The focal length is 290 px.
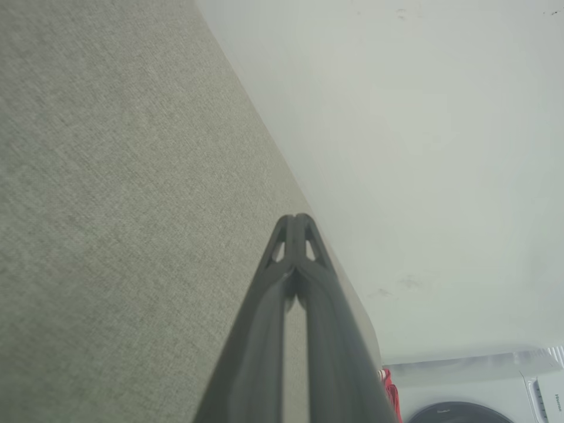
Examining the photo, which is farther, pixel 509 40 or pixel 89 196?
pixel 509 40

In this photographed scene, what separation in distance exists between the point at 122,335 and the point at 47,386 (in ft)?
0.117

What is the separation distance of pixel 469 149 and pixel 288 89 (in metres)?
0.421

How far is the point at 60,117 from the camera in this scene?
0.154 m

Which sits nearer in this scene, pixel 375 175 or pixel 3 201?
pixel 3 201

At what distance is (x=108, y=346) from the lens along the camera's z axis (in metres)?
0.151

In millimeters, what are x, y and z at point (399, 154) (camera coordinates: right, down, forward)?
(270, -131, 632)

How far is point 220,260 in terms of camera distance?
0.228 meters

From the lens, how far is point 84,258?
5.92 inches

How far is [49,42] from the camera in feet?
0.517

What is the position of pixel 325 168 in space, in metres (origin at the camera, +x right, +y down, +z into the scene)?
(0.108, -0.106, 0.685)

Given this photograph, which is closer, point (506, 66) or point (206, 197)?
point (206, 197)

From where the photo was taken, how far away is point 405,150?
2.044 feet

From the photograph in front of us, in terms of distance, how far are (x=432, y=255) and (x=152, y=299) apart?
0.815 metres

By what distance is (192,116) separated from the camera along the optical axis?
247 millimetres

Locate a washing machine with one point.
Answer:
(462, 391)

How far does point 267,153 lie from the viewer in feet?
1.148

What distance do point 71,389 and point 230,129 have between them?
0.751ft
